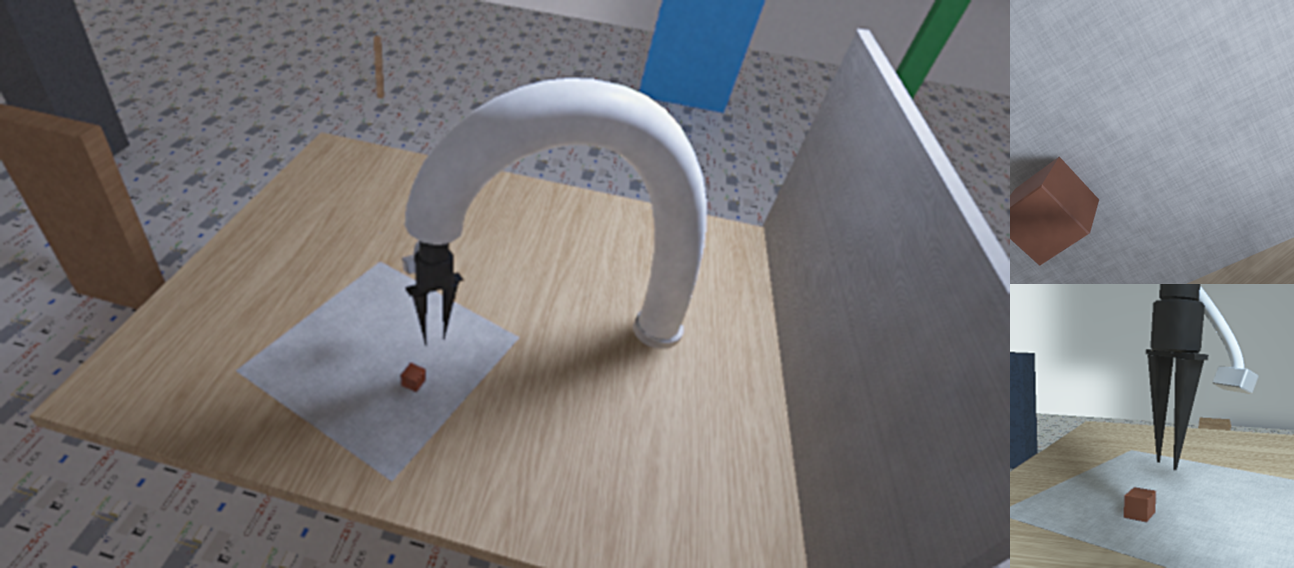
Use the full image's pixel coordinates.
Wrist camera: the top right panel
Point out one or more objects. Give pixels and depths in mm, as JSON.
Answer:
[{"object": "cube", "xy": [1047, 212], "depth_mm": 148}]

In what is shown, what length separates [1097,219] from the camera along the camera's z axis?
0.185 m

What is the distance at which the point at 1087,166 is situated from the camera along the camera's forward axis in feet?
0.570

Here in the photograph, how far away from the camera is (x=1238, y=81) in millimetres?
158

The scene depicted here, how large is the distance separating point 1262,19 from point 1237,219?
10.0cm

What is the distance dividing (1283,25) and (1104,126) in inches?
3.60

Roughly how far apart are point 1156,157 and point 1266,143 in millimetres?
54

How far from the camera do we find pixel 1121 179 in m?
0.176

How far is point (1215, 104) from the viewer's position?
0.162 meters

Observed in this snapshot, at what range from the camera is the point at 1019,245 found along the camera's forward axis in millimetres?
154

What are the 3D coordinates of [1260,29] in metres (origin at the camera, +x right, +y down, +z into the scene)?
(0.047, -0.048, 0.150)

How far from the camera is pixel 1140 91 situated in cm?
16.0

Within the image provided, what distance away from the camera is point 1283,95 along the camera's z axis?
16.1cm

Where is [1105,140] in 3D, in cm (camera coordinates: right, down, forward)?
(-2.3, -0.1, 16.9)
